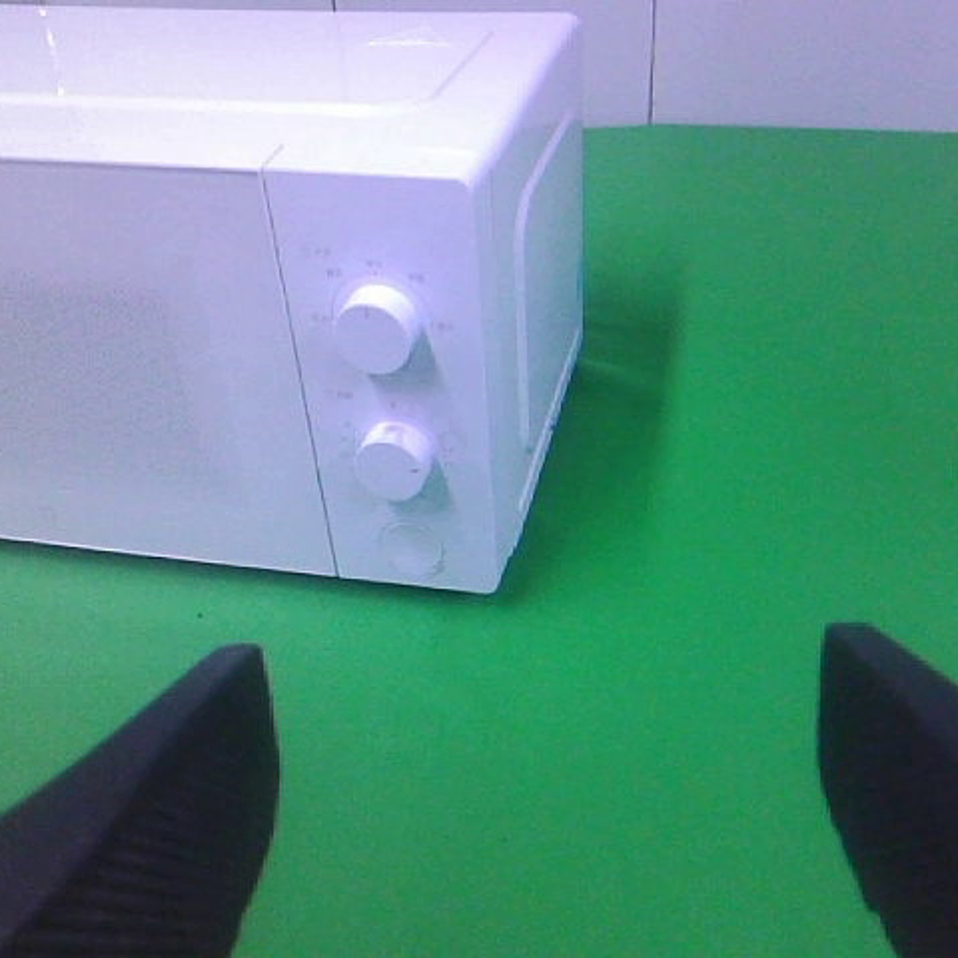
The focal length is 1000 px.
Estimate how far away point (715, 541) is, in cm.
59.7
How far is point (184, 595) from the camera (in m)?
0.55
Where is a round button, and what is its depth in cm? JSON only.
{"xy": [376, 324], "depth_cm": 43.2}
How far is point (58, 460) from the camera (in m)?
0.53
